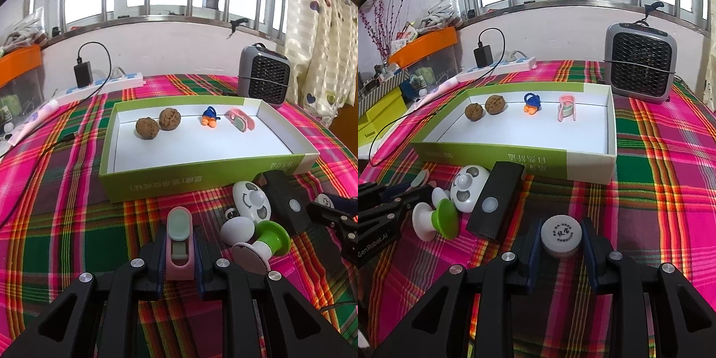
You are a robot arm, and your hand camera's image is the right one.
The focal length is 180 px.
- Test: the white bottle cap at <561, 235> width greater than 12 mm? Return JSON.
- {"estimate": true}
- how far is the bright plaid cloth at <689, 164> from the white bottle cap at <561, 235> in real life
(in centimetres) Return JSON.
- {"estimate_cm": 16.4}
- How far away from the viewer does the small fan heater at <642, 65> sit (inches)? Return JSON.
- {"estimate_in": 8.0}
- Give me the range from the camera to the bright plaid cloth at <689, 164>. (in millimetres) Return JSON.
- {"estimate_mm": 161}
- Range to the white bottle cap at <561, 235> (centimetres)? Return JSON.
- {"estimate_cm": 10.8}
